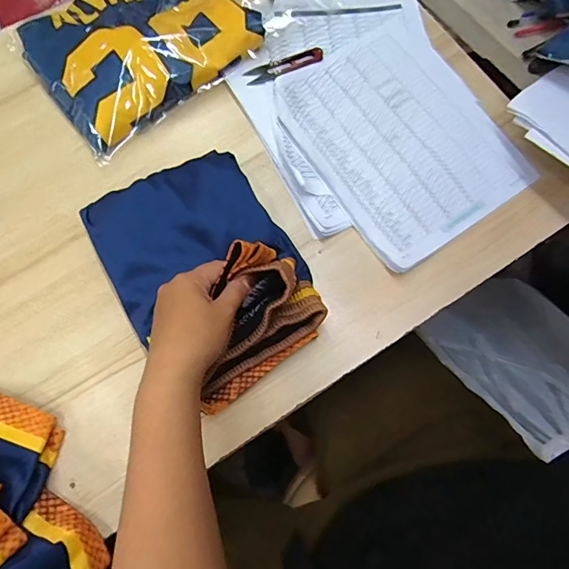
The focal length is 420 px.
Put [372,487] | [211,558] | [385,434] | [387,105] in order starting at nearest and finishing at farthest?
[211,558] → [372,487] → [385,434] → [387,105]

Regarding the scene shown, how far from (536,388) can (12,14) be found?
1.883 m

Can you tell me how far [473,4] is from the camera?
0.525 meters

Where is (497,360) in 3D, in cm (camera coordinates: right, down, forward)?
(38.4, 13.7, 75.0)

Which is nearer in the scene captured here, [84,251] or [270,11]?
[84,251]

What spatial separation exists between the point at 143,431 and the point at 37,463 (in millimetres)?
177

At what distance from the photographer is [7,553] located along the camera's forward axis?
0.333 m

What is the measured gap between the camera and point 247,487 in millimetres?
979

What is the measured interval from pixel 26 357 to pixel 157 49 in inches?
14.73

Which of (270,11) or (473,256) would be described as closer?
(473,256)

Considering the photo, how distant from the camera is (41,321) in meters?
0.443

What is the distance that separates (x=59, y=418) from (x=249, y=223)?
27.2 cm

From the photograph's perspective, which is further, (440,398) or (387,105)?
(387,105)

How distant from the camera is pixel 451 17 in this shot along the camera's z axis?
0.539 metres

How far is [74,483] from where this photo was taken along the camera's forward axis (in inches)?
15.82

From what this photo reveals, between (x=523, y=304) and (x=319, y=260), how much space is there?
1.649 feet

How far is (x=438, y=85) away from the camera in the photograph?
0.517m

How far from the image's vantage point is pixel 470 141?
0.497 meters

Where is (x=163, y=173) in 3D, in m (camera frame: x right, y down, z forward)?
(-0.128, -0.118, 0.442)

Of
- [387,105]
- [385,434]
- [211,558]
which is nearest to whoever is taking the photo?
[211,558]

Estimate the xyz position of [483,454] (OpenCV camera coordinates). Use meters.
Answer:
(0.196, 0.168, 0.410)

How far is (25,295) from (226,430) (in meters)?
0.261

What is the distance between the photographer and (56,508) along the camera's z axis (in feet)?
1.269
